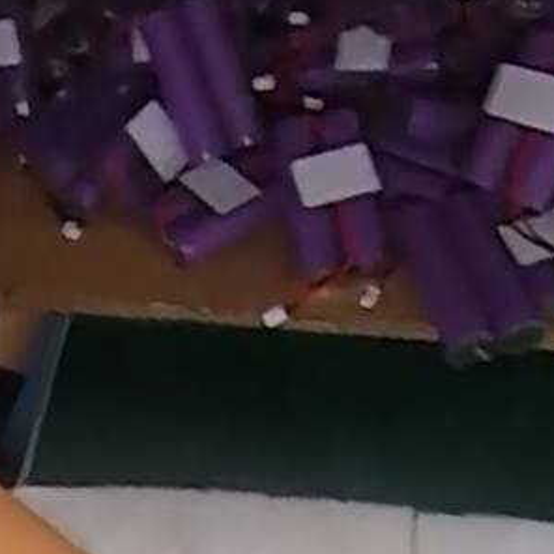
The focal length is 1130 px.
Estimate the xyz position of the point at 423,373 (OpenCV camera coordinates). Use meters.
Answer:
(0.054, 0.035, 0.430)

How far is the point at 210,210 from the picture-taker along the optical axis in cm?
44.9

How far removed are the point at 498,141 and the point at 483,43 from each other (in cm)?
4.0

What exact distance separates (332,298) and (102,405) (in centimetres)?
10.1

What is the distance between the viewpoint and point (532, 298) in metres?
0.43

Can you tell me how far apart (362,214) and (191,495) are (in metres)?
0.13

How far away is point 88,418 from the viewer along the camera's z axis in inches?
17.75

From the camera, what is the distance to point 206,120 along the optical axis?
472 mm

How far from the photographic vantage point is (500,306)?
1.382 feet

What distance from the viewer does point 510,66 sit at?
43.4 centimetres

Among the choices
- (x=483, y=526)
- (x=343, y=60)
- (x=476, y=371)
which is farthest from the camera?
(x=343, y=60)

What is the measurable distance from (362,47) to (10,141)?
0.534 feet

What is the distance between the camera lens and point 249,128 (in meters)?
0.46

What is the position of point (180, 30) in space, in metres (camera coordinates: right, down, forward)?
(-0.039, -0.100, 0.452)

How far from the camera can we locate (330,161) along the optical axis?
0.44m

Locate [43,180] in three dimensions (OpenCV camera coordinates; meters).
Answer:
(-0.098, -0.040, 0.471)

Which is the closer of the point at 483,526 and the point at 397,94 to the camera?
the point at 483,526

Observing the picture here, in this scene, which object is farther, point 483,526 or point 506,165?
point 506,165

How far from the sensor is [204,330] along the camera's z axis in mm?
437

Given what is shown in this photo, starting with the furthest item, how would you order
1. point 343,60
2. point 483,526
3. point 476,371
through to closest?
point 343,60
point 476,371
point 483,526

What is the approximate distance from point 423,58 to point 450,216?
0.07m

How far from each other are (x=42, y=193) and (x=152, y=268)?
65mm
